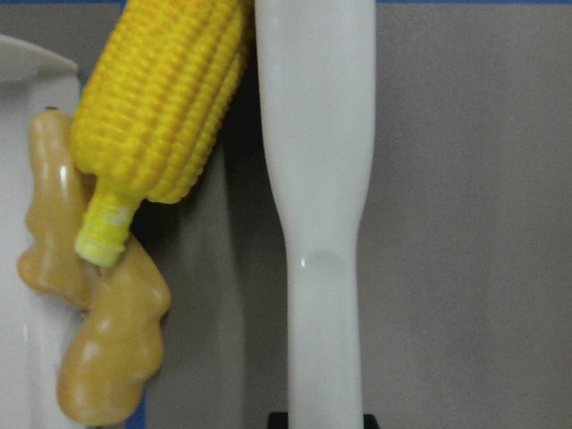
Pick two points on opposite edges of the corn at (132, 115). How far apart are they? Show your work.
Physical span ≈ 5.1 cm
Edge pixels: (82, 95), (211, 147)
Span in pixels = sqrt((211 - 82)^2 + (147 - 95)^2) = 139 px
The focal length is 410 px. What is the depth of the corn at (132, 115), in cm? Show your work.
Depth = focal length * physical span / span in pixels = 410 * 5.1 / 139 = 15.0 cm
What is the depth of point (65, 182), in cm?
16.5
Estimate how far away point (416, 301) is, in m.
0.198
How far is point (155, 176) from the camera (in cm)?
15.4
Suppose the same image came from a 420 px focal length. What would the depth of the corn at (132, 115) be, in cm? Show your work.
Depth = focal length * physical span / span in pixels = 420 * 5.1 / 139 = 15.4 cm
